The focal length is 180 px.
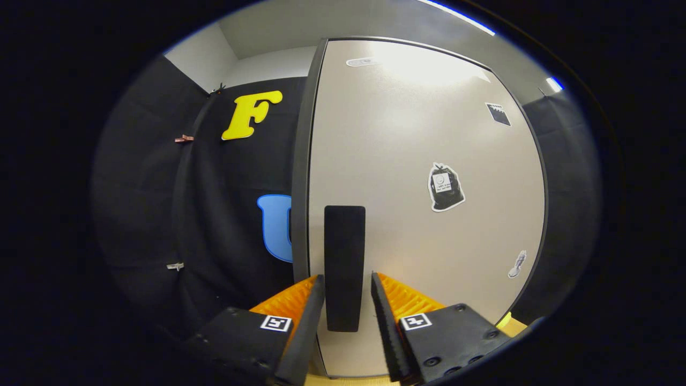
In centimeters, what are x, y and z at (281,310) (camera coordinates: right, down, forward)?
(-3.6, 7.4, 7.3)

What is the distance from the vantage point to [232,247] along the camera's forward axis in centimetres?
58.3

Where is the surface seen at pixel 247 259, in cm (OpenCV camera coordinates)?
(-40.1, 29.6, 59.0)

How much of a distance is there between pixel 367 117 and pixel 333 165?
7.1 centimetres

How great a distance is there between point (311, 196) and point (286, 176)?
52.5cm

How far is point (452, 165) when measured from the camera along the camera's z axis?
15.0cm

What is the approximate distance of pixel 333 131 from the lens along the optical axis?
6.46 inches

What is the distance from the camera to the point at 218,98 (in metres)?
0.611

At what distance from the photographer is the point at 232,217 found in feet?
1.960

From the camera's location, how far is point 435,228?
0.483 feet

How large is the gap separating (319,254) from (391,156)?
127 millimetres

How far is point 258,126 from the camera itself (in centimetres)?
64.4

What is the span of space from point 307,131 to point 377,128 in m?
0.073

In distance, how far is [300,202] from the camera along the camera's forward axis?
16.2 cm

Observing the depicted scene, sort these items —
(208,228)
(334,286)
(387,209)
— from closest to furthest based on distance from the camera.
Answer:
1. (334,286)
2. (387,209)
3. (208,228)

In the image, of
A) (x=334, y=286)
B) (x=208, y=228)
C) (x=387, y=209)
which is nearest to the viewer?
(x=334, y=286)

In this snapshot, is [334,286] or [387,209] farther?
[387,209]

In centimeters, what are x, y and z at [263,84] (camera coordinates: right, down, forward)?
(-43.7, -69.4, 66.4)

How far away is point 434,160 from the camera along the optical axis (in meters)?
0.153

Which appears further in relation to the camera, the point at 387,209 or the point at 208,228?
the point at 208,228

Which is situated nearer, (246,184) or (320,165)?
(320,165)

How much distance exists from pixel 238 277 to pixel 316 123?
0.774 m
